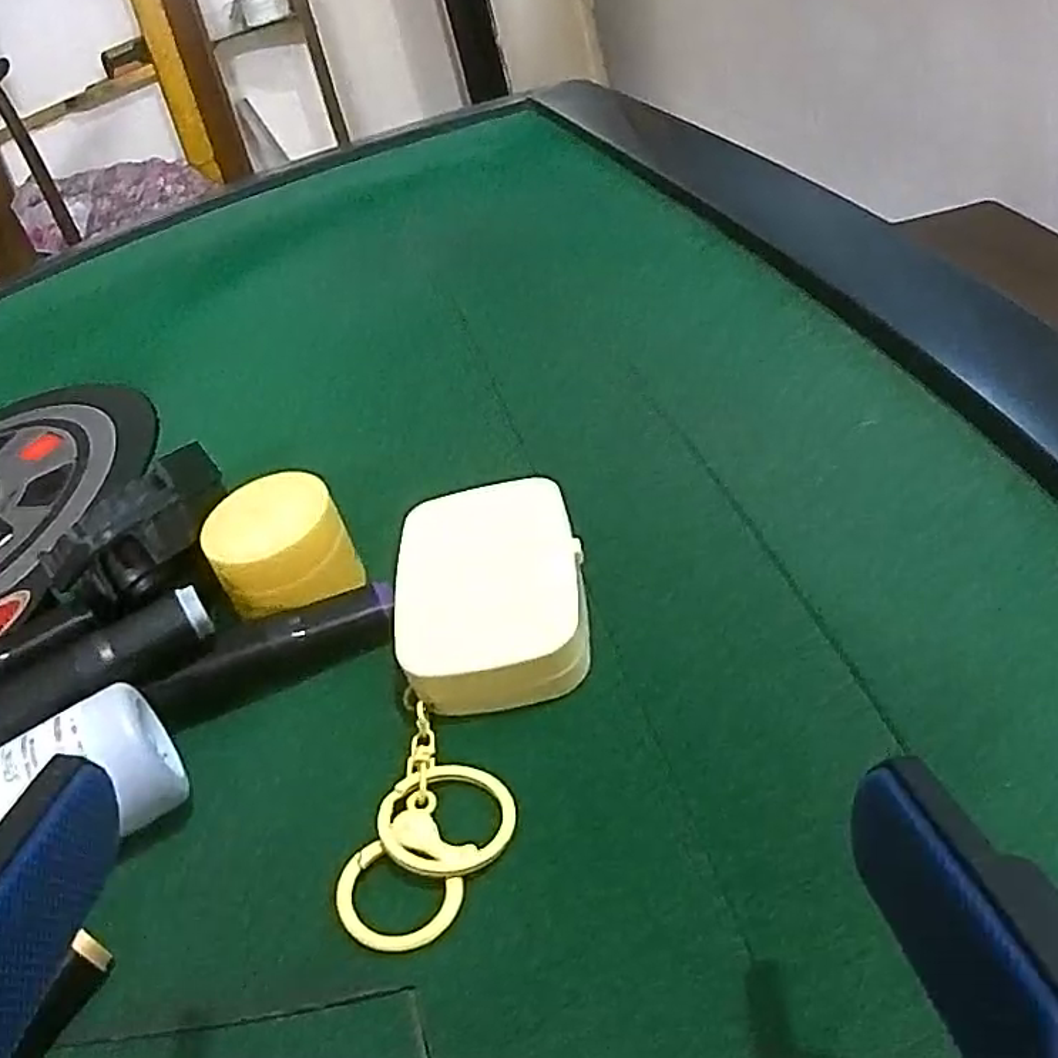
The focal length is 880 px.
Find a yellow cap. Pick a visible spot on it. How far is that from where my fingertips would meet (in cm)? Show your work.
Where the fingertips would meet: at (496, 743), depth ≈ 12.9 cm
Yellow cap: at (274, 541), depth ≈ 21.8 cm
Ahead = object depth - fingertip depth = 21.8 - 12.9 = 8.9 cm
Right of the fingertips ≈ -5.6 cm
Down from the fingertips ≈ -2.6 cm
Total distance = √(ahead² + right² + down²) = √(8.9² + (-5.6)² + (-2.6)²) = 10.8 cm
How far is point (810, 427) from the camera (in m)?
0.255
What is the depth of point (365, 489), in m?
0.288
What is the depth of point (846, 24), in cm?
112.3
